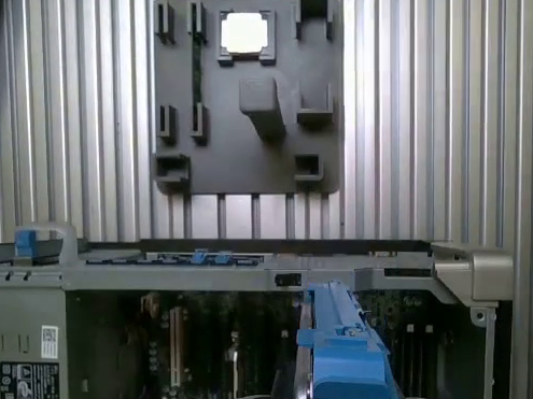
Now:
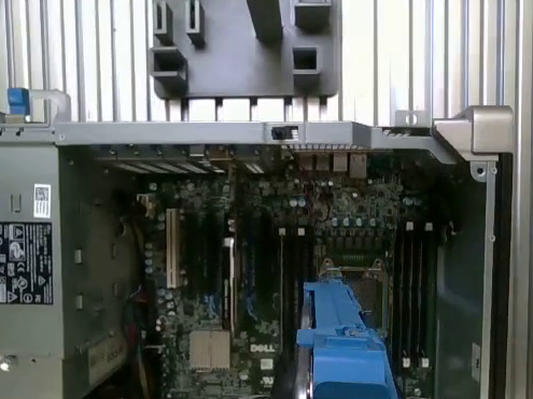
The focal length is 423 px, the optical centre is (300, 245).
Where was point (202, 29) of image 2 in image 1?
[205, 130]
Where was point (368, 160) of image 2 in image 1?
hidden
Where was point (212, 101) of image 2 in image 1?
[214, 196]
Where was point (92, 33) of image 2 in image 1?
[95, 130]
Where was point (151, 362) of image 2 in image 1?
out of view
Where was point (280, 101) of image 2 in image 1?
[282, 196]
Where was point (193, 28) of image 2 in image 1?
[196, 131]
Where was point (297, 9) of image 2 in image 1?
[299, 114]
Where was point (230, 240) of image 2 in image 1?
[234, 353]
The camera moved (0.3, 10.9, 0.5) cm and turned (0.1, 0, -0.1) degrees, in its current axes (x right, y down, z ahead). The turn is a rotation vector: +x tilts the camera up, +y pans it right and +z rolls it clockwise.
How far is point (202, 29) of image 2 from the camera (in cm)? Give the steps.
In image 1: (205, 130)
Lens distortion: small
With the camera's turn undone = (205, 130) rotated by (-0.1, 0, 0.1) degrees = (205, 131)
Disparity in y = 131 − 29 = 102 px
Pixels from centre = 131 − 245 = -114 px
Depth = (focal length × move down − pixels from centre × move ahead) ÷ disparity = (423 × 10.9 − (-114) × 0.5) ÷ 102 = (4610.7 − (-57)) ÷ 102 = 4667.7 ÷ 102 = 45.8 cm
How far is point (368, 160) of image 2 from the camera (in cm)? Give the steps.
In image 1: hidden, so can't triangulate
Depth ≈ 44.8 cm
